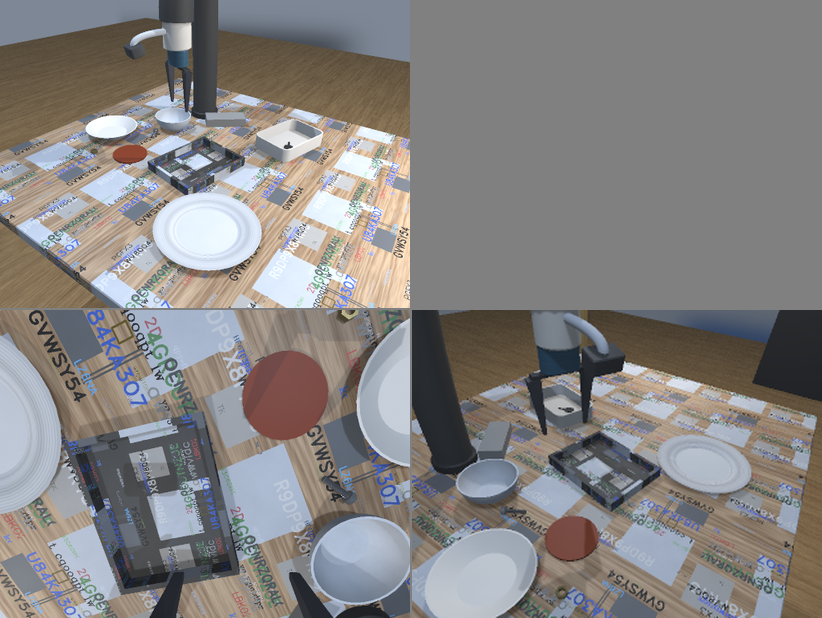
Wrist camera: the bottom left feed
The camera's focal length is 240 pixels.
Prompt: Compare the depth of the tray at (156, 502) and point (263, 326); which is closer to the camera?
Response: Point (263, 326) is nearer the lens.

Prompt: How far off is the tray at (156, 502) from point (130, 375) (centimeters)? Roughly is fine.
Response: Somewhere around 15 cm.

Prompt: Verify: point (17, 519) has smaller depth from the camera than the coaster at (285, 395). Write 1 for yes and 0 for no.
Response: 0

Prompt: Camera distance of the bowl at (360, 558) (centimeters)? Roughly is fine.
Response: 29 cm.

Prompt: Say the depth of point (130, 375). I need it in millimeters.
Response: That's 276 mm.

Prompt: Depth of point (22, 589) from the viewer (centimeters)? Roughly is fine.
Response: 35 cm from the camera.

